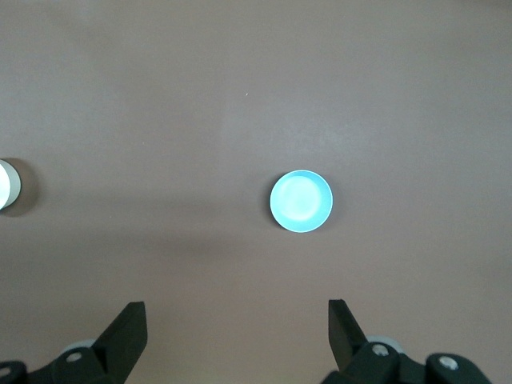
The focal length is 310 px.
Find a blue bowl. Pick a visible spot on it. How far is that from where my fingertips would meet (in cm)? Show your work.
Where the fingertips would meet: pixel (237, 305), depth ~ 16.4 cm
Blue bowl: pixel (302, 201), depth ~ 63.0 cm
Ahead = object depth - fingertip depth = 63.0 - 16.4 = 46.6 cm
Right of the fingertips ~ 10.0 cm
Down from the fingertips ~ -4.4 cm
Total distance = sqrt(ahead**2 + right**2 + down**2) = sqrt(46.6**2 + 10.0**2 + (-4.4)**2) = 47.9 cm
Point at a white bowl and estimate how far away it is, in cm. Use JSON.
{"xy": [6, 186], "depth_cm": 58.0}
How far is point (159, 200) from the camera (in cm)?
63.2
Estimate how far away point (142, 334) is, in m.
0.147
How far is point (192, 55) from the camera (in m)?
0.603
